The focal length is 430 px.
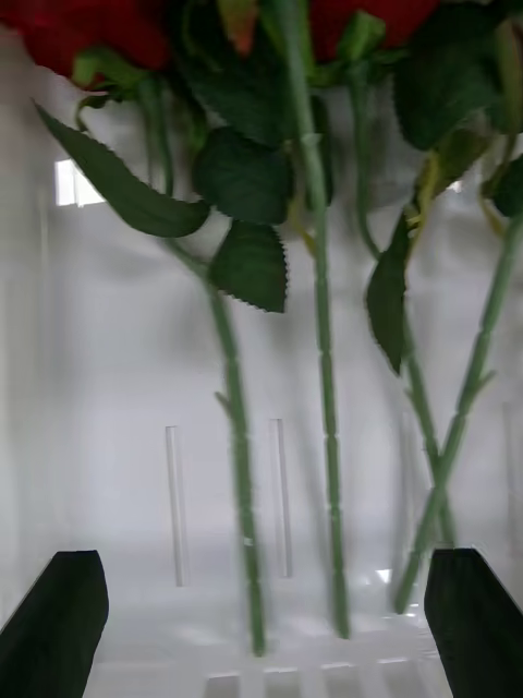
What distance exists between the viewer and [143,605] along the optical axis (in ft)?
0.640

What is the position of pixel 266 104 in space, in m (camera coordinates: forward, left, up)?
(0.152, -0.004, 0.088)

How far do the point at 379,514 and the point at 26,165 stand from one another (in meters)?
0.233

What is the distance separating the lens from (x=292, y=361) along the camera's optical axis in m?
0.197

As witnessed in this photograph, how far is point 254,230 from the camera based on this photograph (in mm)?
161

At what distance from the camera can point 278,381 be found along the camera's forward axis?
7.75 inches

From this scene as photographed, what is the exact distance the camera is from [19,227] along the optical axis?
201mm

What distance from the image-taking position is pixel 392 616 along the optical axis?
0.197 m

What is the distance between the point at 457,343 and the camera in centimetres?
20.1

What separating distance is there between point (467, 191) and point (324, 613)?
0.684 feet

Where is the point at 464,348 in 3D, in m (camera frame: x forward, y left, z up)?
(0.201, -0.098, 0.001)

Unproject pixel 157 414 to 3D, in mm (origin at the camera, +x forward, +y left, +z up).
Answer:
(196, 45, -29)

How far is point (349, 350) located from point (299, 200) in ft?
0.238

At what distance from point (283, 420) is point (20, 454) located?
0.411 ft

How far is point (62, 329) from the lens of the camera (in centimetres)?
19.8

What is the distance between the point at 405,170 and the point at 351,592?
0.198 metres

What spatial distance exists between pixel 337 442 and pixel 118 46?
0.180 metres

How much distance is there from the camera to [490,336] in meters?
0.201
